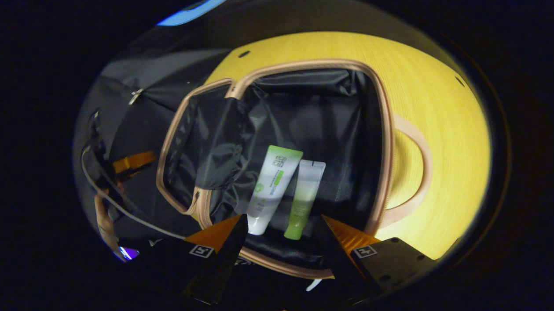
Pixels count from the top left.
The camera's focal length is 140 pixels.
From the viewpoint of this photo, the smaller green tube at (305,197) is 173 mm away.
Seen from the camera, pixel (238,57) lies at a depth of 436 mm.
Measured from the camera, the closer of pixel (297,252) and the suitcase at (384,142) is the suitcase at (384,142).
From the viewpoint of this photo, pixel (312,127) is 207 mm away.
